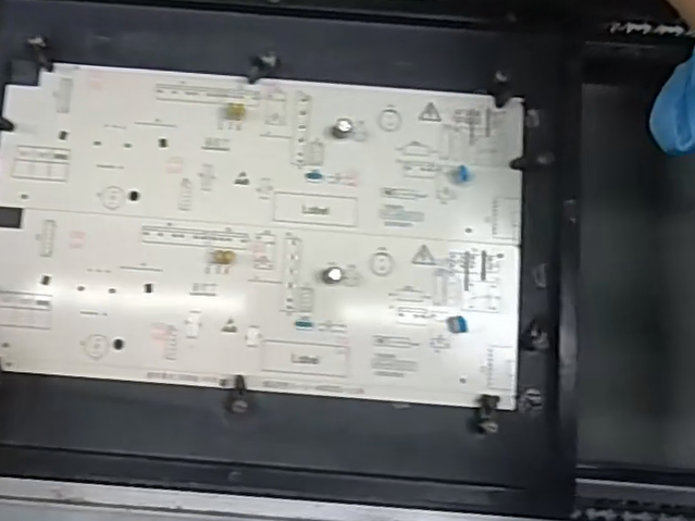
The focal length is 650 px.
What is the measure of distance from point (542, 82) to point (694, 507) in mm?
261

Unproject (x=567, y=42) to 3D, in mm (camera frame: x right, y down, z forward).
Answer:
(124, -125, 387)

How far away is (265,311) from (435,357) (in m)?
0.096

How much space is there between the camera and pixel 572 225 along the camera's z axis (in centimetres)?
37.4

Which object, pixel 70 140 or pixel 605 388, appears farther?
pixel 605 388

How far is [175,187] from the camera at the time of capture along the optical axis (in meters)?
0.355

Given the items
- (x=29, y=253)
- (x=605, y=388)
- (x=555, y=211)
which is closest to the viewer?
(x=29, y=253)

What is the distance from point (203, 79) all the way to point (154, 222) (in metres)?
0.086

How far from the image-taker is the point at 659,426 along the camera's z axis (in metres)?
0.485

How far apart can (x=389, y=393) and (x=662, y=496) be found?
0.622ft

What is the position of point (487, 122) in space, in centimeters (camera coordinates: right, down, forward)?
(7.9, -7.9, 38.1)

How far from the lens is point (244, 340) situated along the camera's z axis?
0.352 metres

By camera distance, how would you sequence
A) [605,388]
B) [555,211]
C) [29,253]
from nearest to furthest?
[29,253]
[555,211]
[605,388]

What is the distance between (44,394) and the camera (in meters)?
0.337

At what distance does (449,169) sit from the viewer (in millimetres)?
374

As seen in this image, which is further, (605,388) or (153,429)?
(605,388)

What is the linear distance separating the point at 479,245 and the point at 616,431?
211 millimetres

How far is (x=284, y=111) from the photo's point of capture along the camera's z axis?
36.6cm

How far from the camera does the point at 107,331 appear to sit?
344 millimetres

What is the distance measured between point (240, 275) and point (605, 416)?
298 millimetres

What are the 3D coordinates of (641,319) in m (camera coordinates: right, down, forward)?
(0.206, 0.041, 0.495)

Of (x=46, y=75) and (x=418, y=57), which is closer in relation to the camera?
(x=46, y=75)

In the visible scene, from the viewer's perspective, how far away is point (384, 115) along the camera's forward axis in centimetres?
37.3
